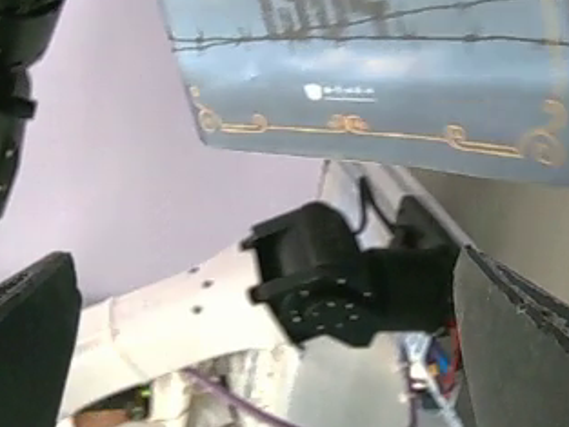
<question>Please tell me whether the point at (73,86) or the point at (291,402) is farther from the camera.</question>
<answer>The point at (291,402).</answer>
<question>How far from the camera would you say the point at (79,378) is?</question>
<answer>49.9 centimetres.</answer>
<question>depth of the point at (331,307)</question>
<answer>47.4 centimetres.</answer>
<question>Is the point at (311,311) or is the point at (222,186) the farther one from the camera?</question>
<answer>The point at (222,186).</answer>
